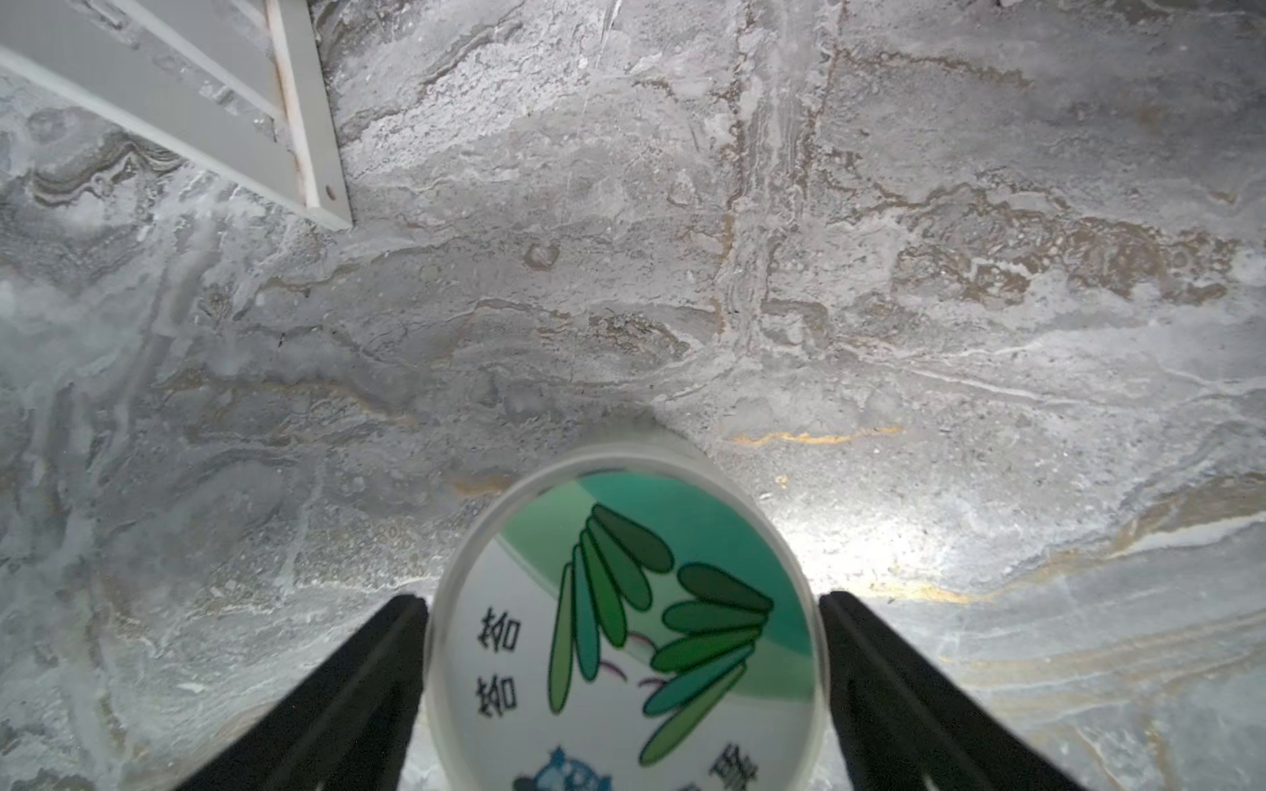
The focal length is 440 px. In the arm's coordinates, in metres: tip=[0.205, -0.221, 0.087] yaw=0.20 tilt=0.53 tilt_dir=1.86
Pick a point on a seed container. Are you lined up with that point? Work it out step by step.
Seed container: pixel (628, 637)
Where the gripper would land: (624, 621)
Gap right in the picture ~ 0.001 m
Gap up in the picture ~ 0.001 m
Picture right, in the arm's axes = (cos(yaw), sin(yaw)) = (cos(0.20), sin(0.20)) = (0.980, 0.199)
Picture up, in the arm's axes = (-sin(yaw), cos(yaw)) = (-0.199, 0.980)
Move = gap right * picture right + gap up * picture up = 0.001 * (0.980, 0.199) + 0.001 * (-0.199, 0.980) = (0.001, 0.001) m
New position = tip + move = (0.205, -0.221) + (0.001, 0.001) = (0.206, -0.220) m
Distance to move = sqrt(0.001**2 + 0.001**2) = 0.001 m
Lined up (within 0.02 m)? 0.001 < 0.02, so yes
